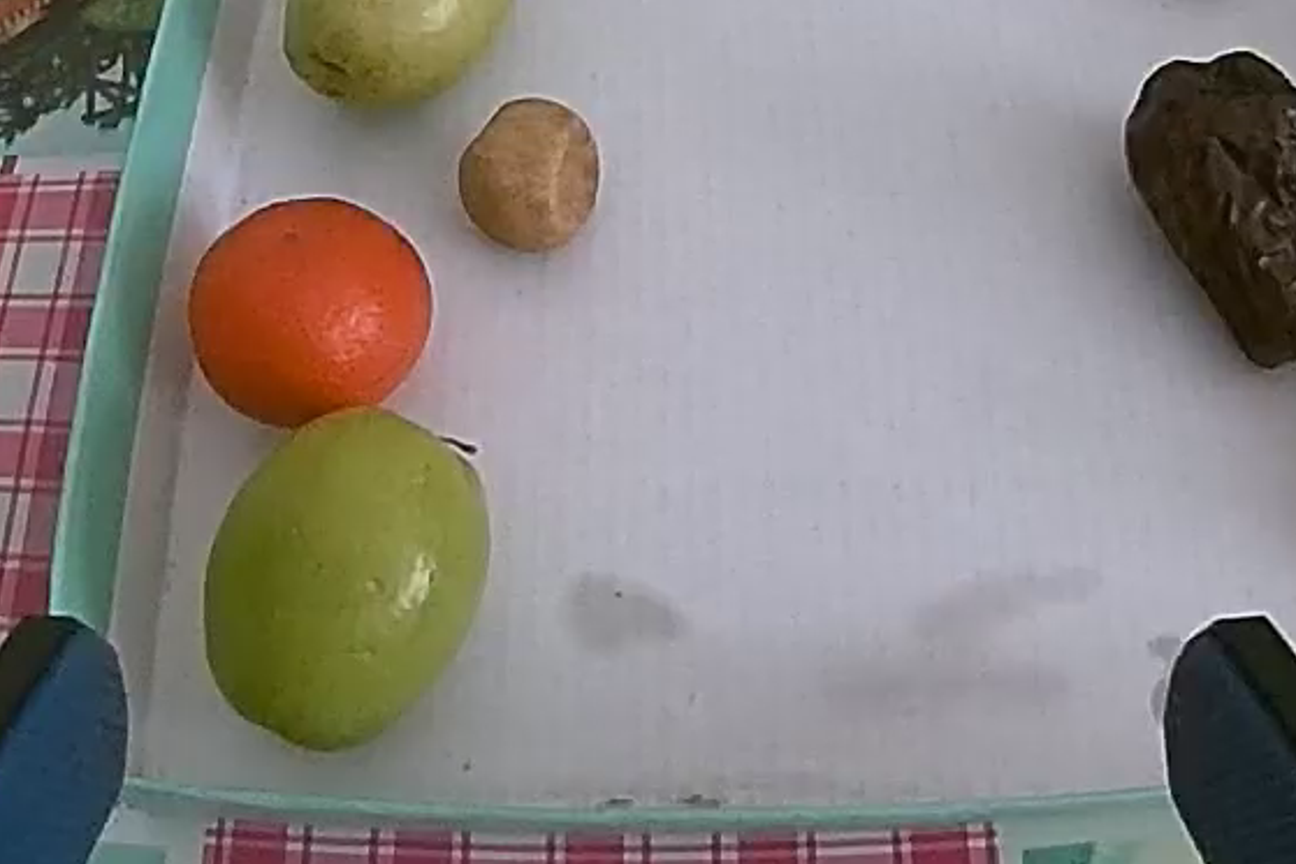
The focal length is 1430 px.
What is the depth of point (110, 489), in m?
0.216
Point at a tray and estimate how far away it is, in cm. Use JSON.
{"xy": [868, 448], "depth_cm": 23.2}
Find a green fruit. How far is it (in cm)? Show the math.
Position in the image: (353, 540)
Endpoints: (222, 514), (460, 640)
Span in the image = sqrt((460 - 222)**2 + (640 - 514)**2) = 269 px
True span ~ 3.9 cm
Depth = focal length * true span / span in the image = 1430 * 3.9 / 269 = 20.7 cm
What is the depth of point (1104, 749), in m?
0.204
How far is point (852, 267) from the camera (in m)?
0.250
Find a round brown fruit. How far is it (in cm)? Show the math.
Position in the image: (532, 174)
Endpoints: (527, 100), (527, 251)
Span in the image = 251 - 100 = 151 px
True span ~ 2.6 cm
Depth = focal length * true span / span in the image = 1430 * 2.6 / 151 = 24.6 cm
